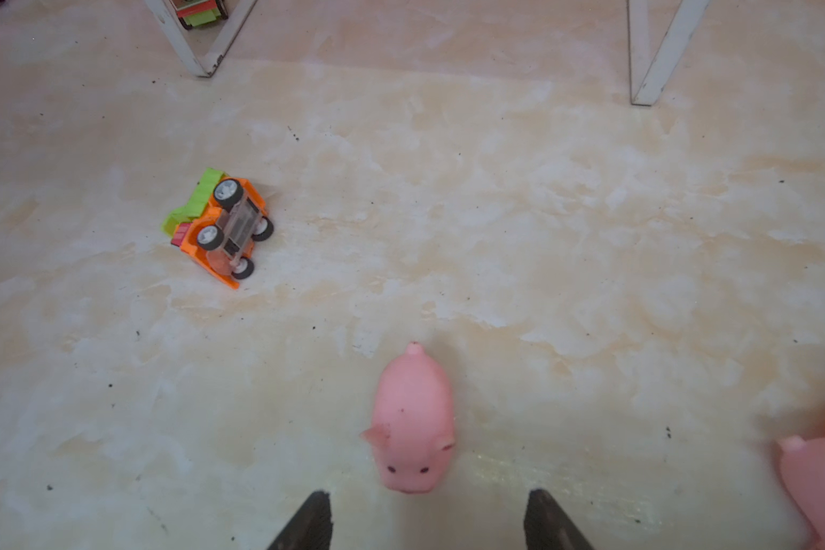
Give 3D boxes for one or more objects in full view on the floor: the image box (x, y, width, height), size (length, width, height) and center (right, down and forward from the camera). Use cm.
orange toy truck: [172, 177, 102, 112]; [4.1, 2.1, 3.0]; [-8.5, -1.7, 17.8] cm

